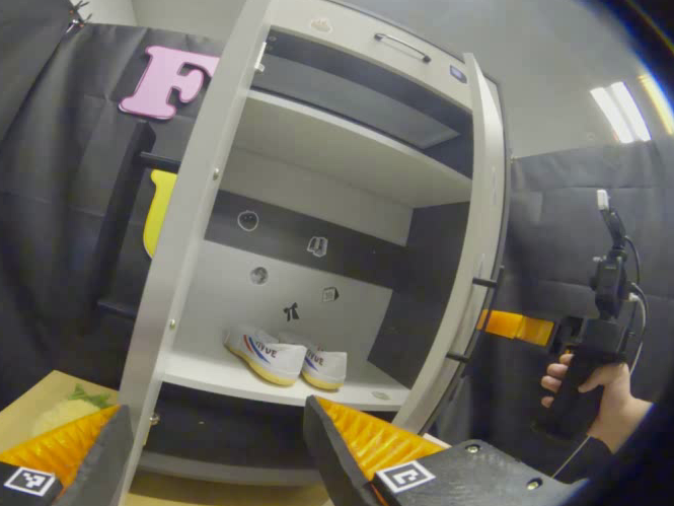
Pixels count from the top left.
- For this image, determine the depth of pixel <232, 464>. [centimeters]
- I'd say 47.5 centimeters.
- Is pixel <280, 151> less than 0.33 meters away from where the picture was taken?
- No.
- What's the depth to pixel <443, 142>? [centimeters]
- It's 78.4 centimeters away.
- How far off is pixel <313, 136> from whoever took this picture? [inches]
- Estimated at 21.6 inches.
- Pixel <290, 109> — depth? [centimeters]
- That's 45.2 centimeters.
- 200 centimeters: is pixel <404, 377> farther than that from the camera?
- No.
